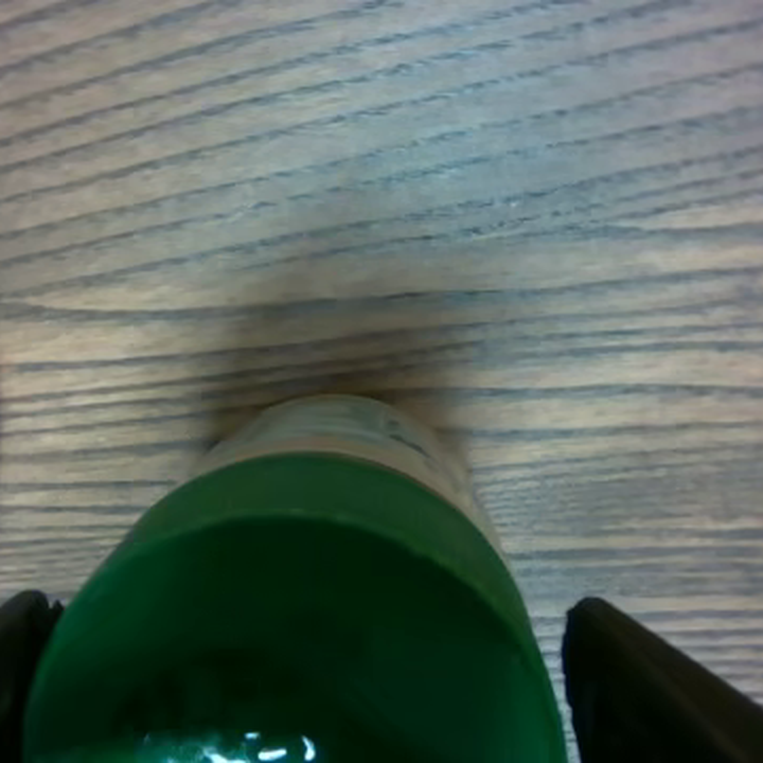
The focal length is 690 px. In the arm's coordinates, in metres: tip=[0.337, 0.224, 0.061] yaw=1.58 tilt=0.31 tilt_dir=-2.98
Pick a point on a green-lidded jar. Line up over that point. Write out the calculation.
Green-lidded jar: at (291, 628)
Where the gripper would land: (329, 630)
Error right in the picture ≈ -0.003 m
Error up in the picture ≈ 0.012 m
Picture right, in the arm's axes = (cos(yaw), sin(yaw)) = (cos(1.58), sin(1.58)) = (-0.009, 1.000)
Picture up, in the arm's axes = (-sin(yaw), cos(yaw)) = (-1.000, -0.009)
Move = error right * picture right + error up * picture up = -0.003 * (-0.009, 1.000) + 0.012 * (-1.000, -0.009) = (-0.012, -0.003) m
New position = tip + move = (0.337, 0.224) + (-0.012, -0.003) = (0.325, 0.221) m
Distance to move = sqrt((-0.012)^2 + (-0.003)^2) = 0.012 m
Lined up already (within 0.02 m)? 0.012 < 0.02, so yes
